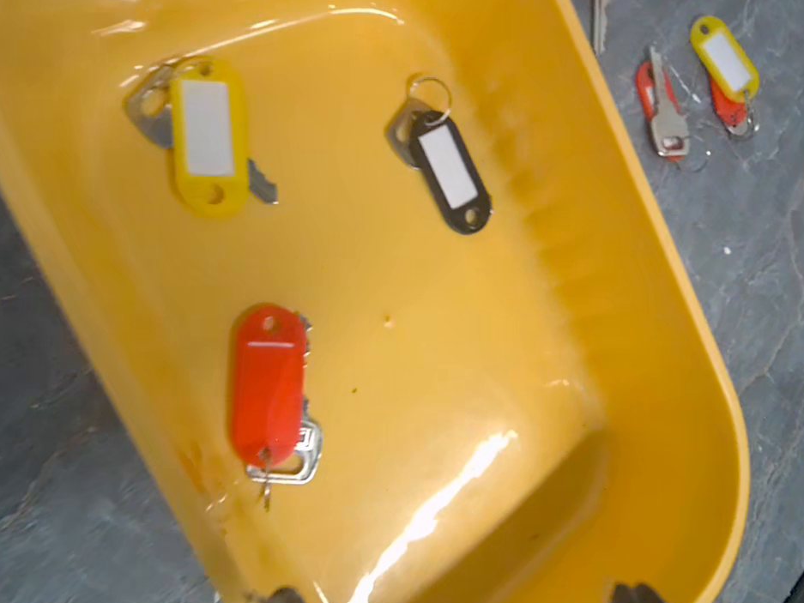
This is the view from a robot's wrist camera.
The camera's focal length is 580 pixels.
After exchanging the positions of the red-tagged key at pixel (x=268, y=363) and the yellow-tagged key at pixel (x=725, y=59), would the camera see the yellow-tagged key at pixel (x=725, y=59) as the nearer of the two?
yes
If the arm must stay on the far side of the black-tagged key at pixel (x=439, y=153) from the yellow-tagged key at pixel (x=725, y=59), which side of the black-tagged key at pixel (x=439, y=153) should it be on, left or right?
left
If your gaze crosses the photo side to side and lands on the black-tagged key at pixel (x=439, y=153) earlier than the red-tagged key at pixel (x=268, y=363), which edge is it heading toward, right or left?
left
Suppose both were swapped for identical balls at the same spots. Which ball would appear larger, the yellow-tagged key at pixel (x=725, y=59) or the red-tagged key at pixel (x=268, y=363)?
the red-tagged key
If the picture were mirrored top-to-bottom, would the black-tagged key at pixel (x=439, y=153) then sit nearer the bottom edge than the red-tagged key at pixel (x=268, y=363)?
yes
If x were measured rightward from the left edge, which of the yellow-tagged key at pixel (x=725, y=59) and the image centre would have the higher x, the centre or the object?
the object
